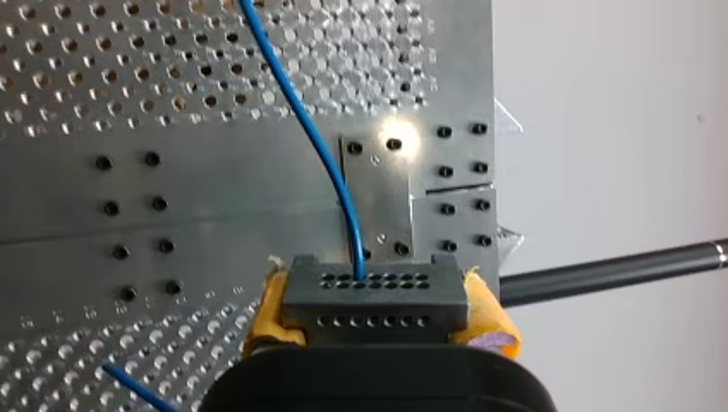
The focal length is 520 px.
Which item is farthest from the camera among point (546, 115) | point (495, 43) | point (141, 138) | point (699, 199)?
point (699, 199)

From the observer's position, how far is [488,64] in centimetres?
39.5

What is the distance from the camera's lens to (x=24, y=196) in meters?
0.335

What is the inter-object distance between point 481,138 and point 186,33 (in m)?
0.226

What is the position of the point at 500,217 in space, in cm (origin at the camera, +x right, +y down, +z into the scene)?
(12.0, -0.3, 46.0)

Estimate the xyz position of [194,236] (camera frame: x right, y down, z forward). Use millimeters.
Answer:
(-121, 11, 366)

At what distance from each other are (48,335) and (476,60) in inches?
14.27

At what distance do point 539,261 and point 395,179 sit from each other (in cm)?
18.0

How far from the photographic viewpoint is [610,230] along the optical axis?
1.595 feet

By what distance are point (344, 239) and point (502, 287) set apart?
16.8 cm

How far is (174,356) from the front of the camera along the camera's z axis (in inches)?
14.86

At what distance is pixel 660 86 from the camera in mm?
456

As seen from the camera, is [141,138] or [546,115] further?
[546,115]

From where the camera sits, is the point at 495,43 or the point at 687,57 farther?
the point at 687,57

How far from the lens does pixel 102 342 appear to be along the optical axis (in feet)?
1.195

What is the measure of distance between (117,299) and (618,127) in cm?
42.9

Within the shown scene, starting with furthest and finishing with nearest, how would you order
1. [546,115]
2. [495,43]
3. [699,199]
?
[699,199]
[546,115]
[495,43]

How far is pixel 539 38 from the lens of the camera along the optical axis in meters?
0.415

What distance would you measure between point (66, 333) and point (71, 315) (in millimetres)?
14

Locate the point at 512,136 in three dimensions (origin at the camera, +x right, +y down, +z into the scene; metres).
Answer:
(0.123, -0.071, 0.435)

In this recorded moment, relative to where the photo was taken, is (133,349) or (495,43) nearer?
(133,349)

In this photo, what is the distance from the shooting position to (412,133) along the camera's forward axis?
15.39 inches

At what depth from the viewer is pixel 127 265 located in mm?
358
